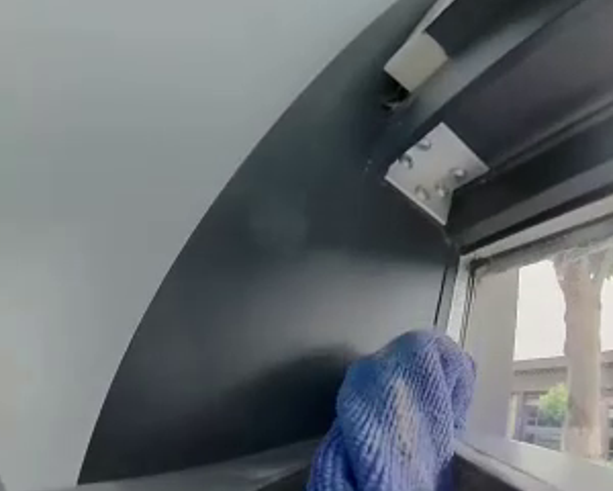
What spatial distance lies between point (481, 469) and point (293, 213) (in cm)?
11.0

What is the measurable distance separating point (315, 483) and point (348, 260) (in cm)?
8.5

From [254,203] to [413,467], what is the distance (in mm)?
104

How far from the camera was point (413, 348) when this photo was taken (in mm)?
83

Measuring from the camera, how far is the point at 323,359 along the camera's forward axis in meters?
0.111

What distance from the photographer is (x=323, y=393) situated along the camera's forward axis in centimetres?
10.7

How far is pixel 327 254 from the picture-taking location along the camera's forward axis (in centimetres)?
12.8

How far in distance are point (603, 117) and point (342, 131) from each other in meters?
0.120

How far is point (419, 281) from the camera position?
0.140 meters

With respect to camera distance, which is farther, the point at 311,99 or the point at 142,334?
the point at 311,99

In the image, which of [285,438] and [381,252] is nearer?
[285,438]

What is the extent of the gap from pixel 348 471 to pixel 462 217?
13.1cm

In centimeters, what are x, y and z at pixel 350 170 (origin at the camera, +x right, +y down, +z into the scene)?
(2.0, -3.6, 14.7)

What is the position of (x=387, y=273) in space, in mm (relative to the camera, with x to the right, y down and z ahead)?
(36, 12, 135)

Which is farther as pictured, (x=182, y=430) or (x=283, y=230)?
(x=283, y=230)

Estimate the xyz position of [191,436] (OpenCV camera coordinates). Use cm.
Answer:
(-3.9, 5.7, 8.8)

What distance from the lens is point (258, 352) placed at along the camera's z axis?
104mm

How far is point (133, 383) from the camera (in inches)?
3.48

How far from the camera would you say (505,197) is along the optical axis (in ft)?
0.405

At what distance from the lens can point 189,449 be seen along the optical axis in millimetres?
87

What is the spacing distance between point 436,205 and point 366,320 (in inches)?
3.01
